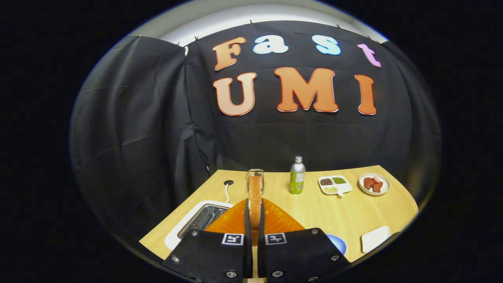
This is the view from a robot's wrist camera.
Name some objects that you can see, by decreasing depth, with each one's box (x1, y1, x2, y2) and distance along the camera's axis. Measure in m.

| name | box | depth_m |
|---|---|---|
| orange letter | [213, 73, 257, 116] | 0.776 |
| orange letter | [274, 67, 338, 112] | 0.585 |
| green bottle | [289, 156, 306, 194] | 0.484 |
| white divided plate | [318, 175, 352, 197] | 0.469 |

